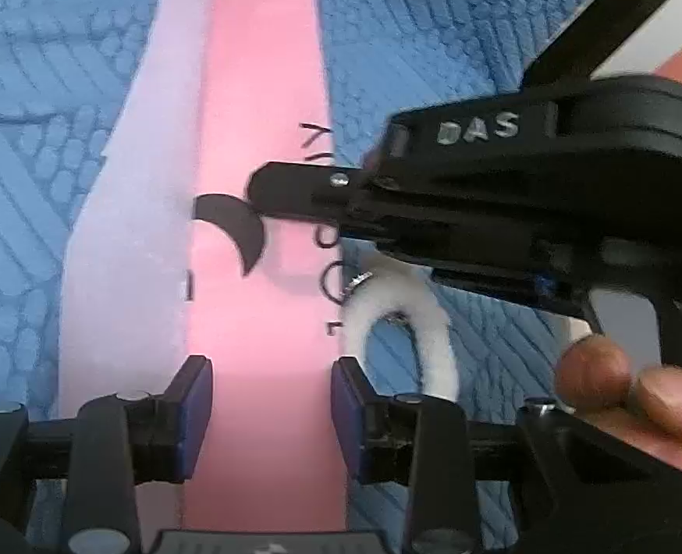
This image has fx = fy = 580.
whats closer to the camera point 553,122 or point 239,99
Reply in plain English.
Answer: Between point 553,122 and point 239,99, the one that comes first in depth is point 553,122.
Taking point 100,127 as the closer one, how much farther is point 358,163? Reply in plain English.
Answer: With point 100,127 set to zero depth, point 358,163 sits at 7.2 cm.
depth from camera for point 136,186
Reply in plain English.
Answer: From where the picture was taken, point 136,186 is about 19.4 cm away.
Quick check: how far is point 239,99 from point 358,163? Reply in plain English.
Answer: The vector from point 239,99 to point 358,163 has a length of 8.0 cm.
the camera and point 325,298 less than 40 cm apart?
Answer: yes
